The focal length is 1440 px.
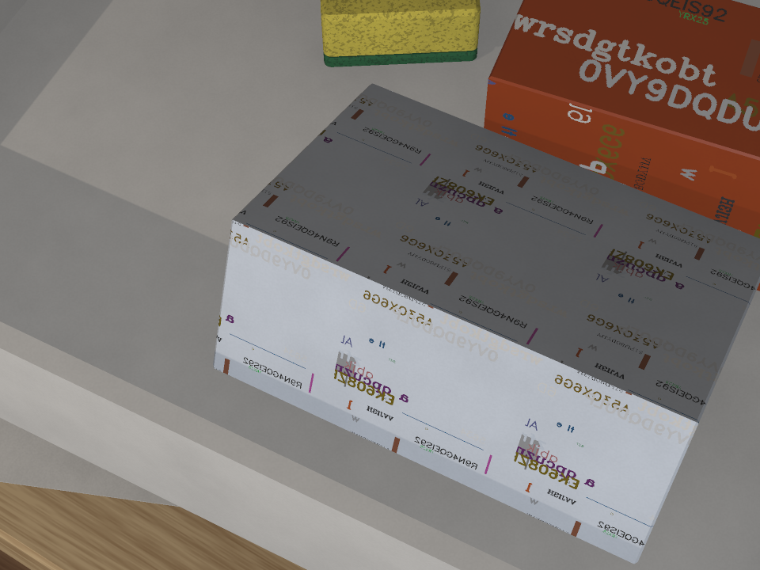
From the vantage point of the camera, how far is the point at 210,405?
0.534 m

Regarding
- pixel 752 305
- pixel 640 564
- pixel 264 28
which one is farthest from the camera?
pixel 264 28

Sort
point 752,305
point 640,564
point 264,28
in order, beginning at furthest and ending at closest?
point 264,28 → point 752,305 → point 640,564

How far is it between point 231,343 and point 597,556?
0.486 feet

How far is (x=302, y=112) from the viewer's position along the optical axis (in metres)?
0.602

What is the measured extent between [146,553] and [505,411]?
147mm

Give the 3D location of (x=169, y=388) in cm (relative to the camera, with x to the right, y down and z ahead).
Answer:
(-7.9, 3.9, 53.8)

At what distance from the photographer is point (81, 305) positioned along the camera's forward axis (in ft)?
1.824

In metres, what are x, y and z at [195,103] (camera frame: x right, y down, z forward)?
(-0.078, -0.076, 0.604)

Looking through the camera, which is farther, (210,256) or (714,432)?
(210,256)

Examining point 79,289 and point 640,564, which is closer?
point 640,564

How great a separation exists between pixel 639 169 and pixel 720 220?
1.44 inches

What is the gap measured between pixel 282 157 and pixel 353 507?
0.647 feet

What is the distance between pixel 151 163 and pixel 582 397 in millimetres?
235

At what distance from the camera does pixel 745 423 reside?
1.735ft

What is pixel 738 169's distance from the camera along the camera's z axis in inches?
19.65

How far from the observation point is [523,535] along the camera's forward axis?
508 millimetres

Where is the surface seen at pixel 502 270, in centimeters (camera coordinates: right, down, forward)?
(3.9, -0.5, 46.0)

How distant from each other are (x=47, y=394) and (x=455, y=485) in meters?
0.148

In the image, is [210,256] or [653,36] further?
[210,256]

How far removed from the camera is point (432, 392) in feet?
1.505

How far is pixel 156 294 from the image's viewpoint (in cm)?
55.8

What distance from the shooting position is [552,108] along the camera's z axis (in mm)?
510
